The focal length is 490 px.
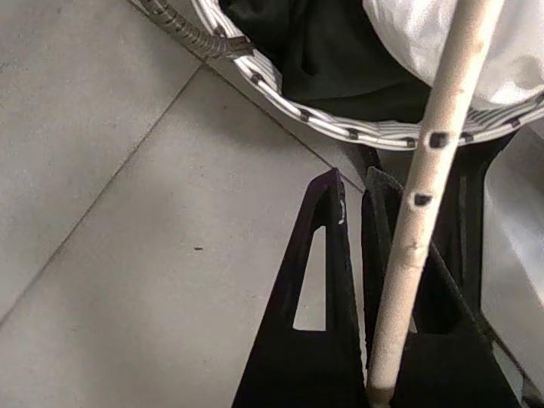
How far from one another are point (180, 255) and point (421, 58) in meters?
0.481

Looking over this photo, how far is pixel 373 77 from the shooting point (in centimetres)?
33.8

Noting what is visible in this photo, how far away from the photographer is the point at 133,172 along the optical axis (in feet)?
2.204

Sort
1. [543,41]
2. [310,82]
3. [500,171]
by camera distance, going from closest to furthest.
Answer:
1. [543,41]
2. [310,82]
3. [500,171]

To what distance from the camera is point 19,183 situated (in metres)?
0.663

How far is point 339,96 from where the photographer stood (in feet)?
1.110

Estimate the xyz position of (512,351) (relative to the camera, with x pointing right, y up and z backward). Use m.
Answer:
(0.250, -0.153, -0.493)

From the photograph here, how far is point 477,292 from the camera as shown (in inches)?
19.05

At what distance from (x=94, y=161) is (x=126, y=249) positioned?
12.6 centimetres

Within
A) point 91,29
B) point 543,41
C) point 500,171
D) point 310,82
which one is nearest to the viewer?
point 543,41

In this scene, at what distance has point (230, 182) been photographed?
2.243ft

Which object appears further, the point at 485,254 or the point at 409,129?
the point at 485,254

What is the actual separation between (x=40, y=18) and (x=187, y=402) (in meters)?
0.555

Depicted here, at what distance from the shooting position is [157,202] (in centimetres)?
68.1

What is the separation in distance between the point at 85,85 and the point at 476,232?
19.86 inches

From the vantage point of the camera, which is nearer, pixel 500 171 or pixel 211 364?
pixel 500 171

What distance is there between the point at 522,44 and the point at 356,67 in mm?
105

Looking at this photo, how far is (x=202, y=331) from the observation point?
71.8 centimetres

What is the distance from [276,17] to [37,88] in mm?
416

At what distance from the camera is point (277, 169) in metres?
0.688

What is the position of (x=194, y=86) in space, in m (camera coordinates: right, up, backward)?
(-0.101, 0.155, -0.659)

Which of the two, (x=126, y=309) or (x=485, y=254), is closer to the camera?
(x=485, y=254)

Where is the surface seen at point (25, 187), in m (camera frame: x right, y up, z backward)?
(-0.319, 0.021, -0.664)
